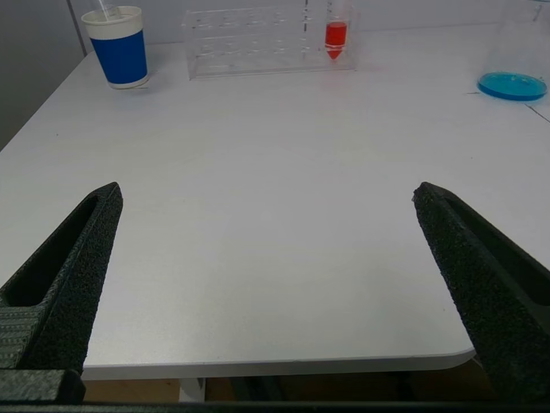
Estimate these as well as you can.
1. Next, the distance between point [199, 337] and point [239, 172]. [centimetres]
17.2 cm.
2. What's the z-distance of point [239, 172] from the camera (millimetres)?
353 mm.
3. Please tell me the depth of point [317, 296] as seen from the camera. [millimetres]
249 mm.
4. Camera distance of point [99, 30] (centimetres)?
44.8 cm.
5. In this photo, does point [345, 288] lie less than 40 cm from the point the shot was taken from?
Yes.
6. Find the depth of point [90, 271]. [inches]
3.7 in.
